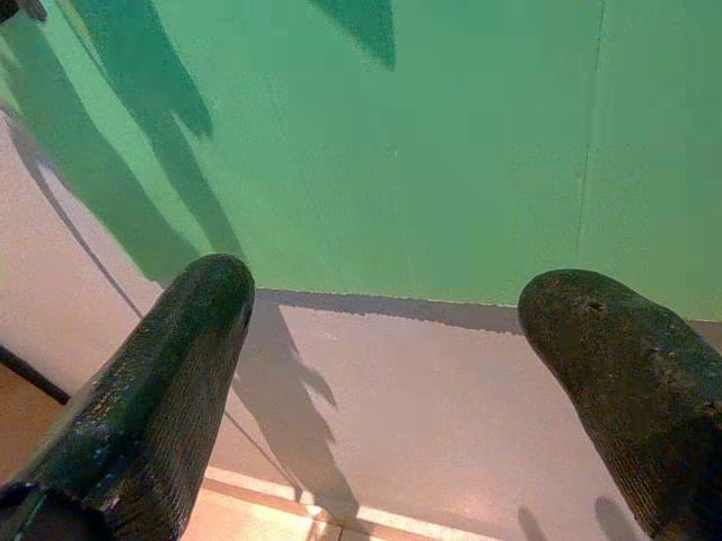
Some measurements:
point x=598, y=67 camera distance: 140 millimeters.
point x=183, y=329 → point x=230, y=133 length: 157 millimeters.
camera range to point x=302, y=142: 198 millimeters.
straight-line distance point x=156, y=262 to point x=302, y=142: 170 millimeters.
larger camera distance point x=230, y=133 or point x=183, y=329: Point x=230, y=133.
